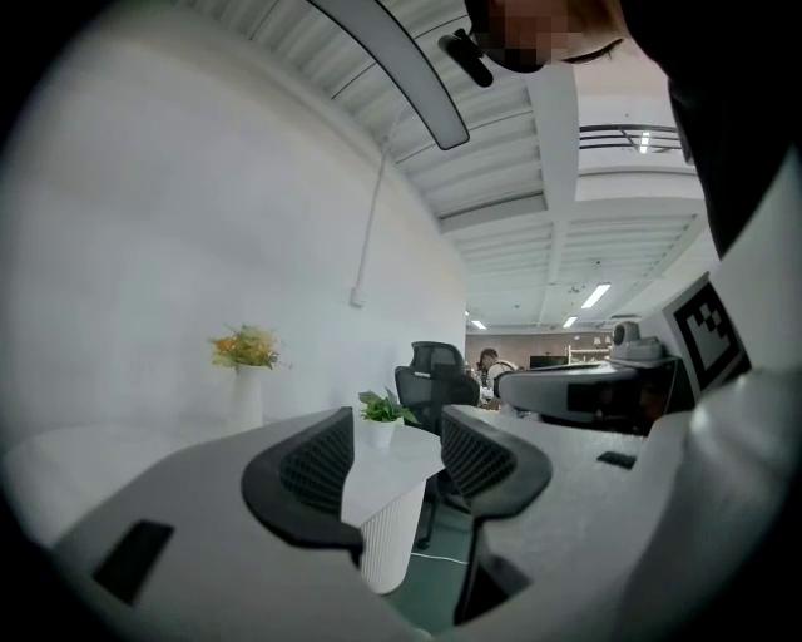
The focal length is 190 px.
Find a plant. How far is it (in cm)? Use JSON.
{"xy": [385, 411], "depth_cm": 56.3}
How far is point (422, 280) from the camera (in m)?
1.645
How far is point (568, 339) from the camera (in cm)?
543.7
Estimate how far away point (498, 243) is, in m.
2.450
